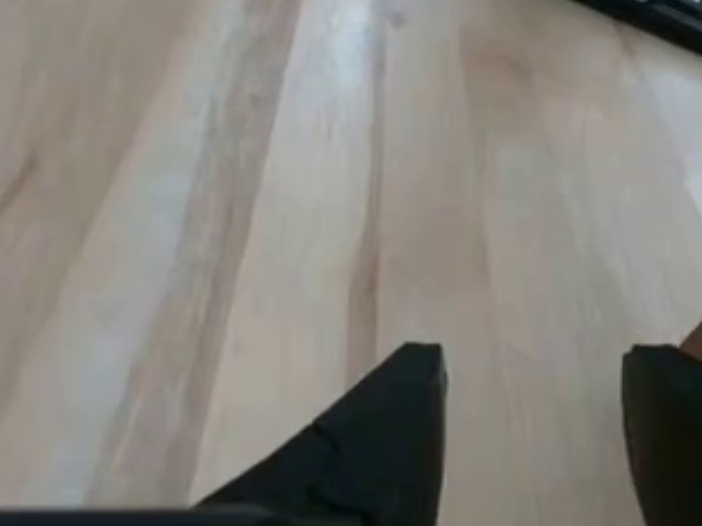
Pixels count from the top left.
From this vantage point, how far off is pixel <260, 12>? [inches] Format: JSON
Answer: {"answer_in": 14.5}
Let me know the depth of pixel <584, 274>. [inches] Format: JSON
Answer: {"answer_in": 12.2}
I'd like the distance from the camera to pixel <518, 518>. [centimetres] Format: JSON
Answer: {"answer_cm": 21.6}
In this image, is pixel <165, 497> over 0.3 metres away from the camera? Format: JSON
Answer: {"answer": false}
